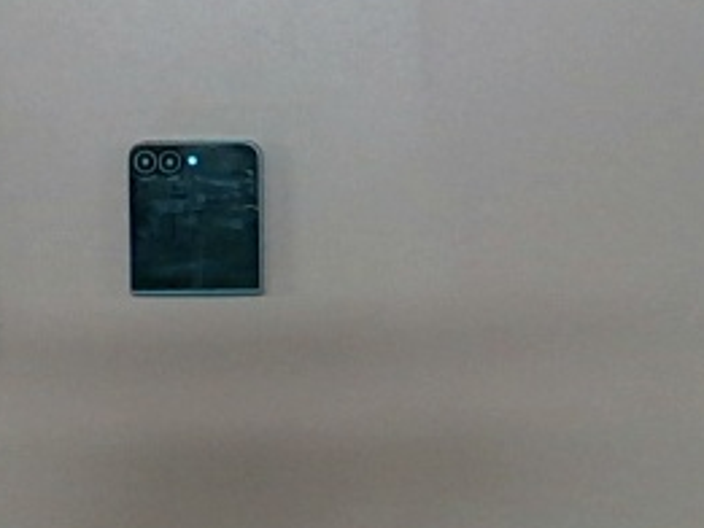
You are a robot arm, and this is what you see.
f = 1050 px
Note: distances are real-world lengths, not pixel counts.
* **spatial distance pixel <554, 227> to pixel <311, 117>:** 14 centimeters.
* **pixel <233, 462> observed depth:** 59 centimeters.
* **depth reading for pixel <311, 117>:** 56 centimeters.
* **camera-to-pixel <262, 230> distance:** 57 centimeters.
* **depth of pixel <441, 394>:** 59 centimeters.
* **pixel <556, 311> → pixel <262, 230> length:** 17 centimeters.
* **pixel <556, 311> distance from viewpoint:** 59 centimeters.
